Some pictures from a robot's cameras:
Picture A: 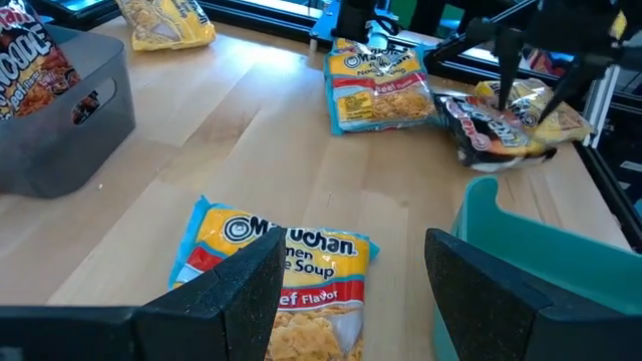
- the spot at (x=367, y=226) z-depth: 12 inches
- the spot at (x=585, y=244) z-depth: 10 inches
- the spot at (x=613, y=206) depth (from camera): 15 inches
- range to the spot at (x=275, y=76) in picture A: 18 inches
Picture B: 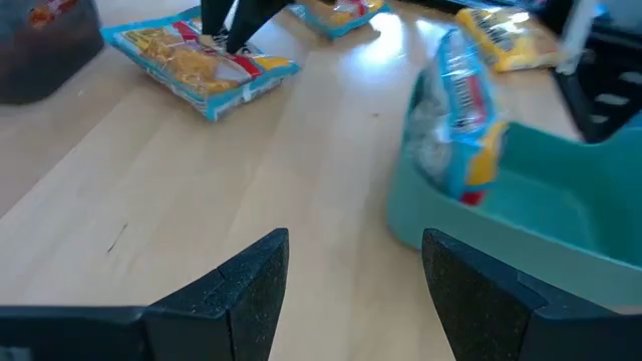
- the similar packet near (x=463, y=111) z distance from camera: 7 inches
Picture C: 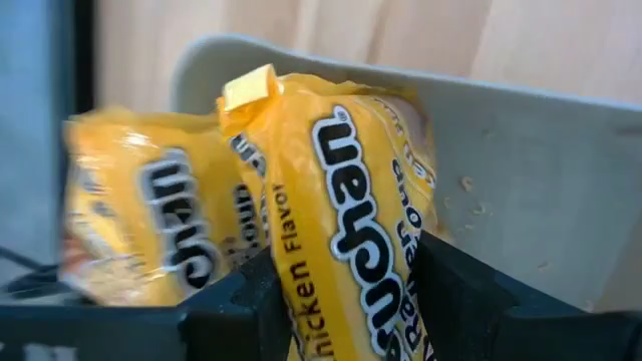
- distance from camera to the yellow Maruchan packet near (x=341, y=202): 3 inches
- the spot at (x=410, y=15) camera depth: 6 inches
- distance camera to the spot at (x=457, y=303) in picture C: 3 inches
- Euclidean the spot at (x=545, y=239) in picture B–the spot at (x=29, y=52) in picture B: 15 inches
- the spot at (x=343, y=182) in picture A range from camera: 13 inches
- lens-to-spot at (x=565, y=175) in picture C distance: 6 inches
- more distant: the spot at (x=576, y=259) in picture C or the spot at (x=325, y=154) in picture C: The spot at (x=576, y=259) in picture C
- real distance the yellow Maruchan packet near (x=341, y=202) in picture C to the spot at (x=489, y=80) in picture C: 5 inches
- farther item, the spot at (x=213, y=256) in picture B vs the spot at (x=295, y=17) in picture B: The spot at (x=295, y=17) in picture B
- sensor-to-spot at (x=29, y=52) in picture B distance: 10 inches
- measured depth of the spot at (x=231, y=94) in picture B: 11 inches
